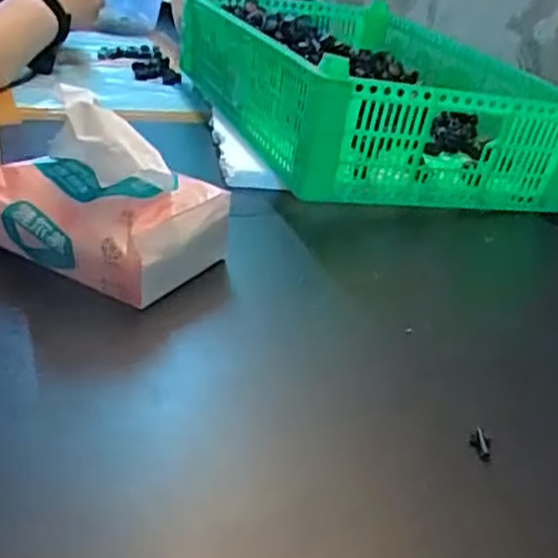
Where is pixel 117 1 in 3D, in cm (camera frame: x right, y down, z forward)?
(-31.5, -54.3, 138.9)

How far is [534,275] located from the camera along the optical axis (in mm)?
538

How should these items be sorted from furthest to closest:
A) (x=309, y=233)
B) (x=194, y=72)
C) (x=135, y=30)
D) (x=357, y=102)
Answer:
1. (x=135, y=30)
2. (x=194, y=72)
3. (x=309, y=233)
4. (x=357, y=102)

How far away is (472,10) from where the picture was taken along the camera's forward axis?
928 millimetres

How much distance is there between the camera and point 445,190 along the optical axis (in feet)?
2.027

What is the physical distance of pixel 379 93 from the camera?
1.783 feet

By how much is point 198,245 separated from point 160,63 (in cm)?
59.1

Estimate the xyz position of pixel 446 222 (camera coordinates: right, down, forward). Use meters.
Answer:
(0.144, -0.049, 0.595)

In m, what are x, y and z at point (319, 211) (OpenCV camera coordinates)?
(0.035, -0.056, 0.585)

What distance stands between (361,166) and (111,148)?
23.4 centimetres

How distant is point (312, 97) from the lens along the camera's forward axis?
54.7 centimetres

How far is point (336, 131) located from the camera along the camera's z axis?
1.792 ft

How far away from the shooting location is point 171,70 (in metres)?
0.953

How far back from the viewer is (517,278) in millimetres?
528

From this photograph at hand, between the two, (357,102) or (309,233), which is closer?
(357,102)

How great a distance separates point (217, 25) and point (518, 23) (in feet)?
1.153

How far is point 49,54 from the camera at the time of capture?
2.773ft

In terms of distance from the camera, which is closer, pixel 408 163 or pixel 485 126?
pixel 408 163

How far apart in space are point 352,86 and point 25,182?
245 millimetres

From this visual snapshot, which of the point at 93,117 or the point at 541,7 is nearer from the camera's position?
the point at 93,117

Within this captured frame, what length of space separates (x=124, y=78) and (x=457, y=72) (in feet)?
1.419

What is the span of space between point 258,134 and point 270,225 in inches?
7.68

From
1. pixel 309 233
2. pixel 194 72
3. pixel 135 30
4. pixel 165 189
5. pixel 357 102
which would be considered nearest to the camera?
pixel 165 189
